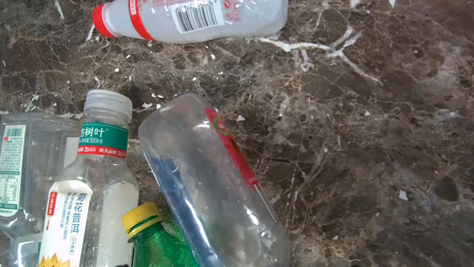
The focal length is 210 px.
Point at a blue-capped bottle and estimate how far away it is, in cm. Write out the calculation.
Pixel: (213, 196)
Edges: (188, 244), (270, 203)
Apparent size = √((270 - 188)² + (244 - 203)²) = 92 px
Actual size ≈ 6.1 cm
Depth = focal length × actual size / apparent size = 210 × 6.1 / 92 = 13.9 cm
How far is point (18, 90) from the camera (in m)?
0.28
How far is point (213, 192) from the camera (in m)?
0.14
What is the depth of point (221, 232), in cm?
13.6
